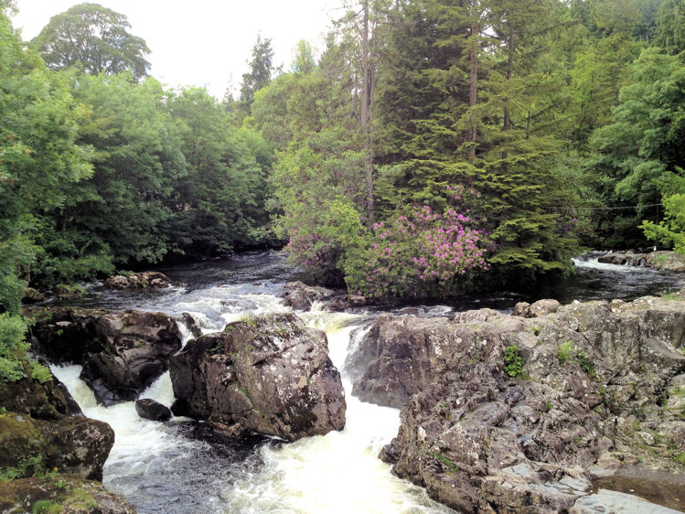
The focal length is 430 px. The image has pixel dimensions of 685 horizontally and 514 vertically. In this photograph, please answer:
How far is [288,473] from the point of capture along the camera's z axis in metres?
7.89

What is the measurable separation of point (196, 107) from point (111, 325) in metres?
23.5

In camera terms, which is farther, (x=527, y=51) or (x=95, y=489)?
(x=527, y=51)

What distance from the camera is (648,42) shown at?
4953cm

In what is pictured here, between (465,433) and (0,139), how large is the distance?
31.1 ft

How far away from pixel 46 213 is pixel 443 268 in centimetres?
1683

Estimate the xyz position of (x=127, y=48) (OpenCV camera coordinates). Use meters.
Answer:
(-20.22, -19.67, 40.45)

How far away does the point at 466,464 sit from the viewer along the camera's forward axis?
22.9ft

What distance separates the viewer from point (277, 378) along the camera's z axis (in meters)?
9.28

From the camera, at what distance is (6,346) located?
7.46m

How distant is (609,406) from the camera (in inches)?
327

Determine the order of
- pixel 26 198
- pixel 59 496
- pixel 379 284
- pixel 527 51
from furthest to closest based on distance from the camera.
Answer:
pixel 527 51
pixel 379 284
pixel 26 198
pixel 59 496

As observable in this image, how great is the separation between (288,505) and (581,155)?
32901 mm

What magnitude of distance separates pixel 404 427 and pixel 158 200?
21.0 metres

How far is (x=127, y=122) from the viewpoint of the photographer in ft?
70.8

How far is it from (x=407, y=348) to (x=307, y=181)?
41.6 feet

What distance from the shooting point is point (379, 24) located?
19.7 meters

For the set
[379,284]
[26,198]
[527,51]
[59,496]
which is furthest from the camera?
[527,51]

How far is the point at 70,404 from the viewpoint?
29.5 ft

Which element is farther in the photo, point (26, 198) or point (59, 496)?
point (26, 198)

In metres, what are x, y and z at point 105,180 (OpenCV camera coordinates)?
(-11.38, -3.67, 20.66)

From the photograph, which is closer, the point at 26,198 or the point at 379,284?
the point at 26,198

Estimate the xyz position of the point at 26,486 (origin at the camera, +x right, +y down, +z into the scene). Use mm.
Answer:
(-4049, 2941, 5516)
